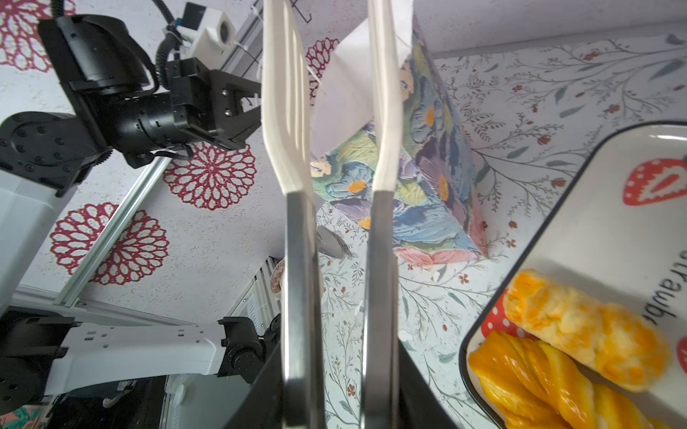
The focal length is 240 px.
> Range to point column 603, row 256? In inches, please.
That's 10.0 inches.
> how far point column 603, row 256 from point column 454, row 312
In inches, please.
approx 6.6 inches
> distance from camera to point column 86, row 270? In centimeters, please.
It's 53.7 centimeters away.
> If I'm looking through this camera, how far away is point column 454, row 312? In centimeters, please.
About 33.1 centimeters from the camera.
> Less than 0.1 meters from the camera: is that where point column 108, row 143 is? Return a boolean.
false
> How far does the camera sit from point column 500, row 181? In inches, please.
Roughly 14.7 inches.
